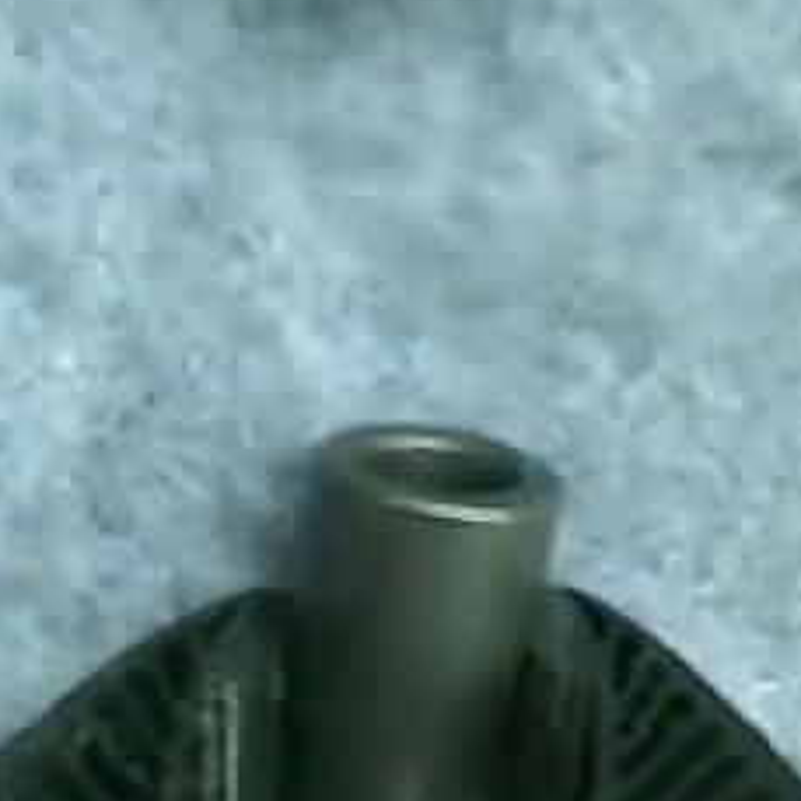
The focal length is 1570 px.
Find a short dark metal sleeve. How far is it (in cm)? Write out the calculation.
Position in the image: (407, 624)
Edge pixels: (286, 671), (513, 709)
Size in the image = √((513 − 286)² + (709 − 671)²) = 230 px
Physical size ≈ 1.6 cm
Depth = focal length × physical size / size in the image = 1570 × 1.6 / 230 = 10.9 cm
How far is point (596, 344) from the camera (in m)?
0.115
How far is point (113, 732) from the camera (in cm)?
10.4
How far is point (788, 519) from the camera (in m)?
0.117
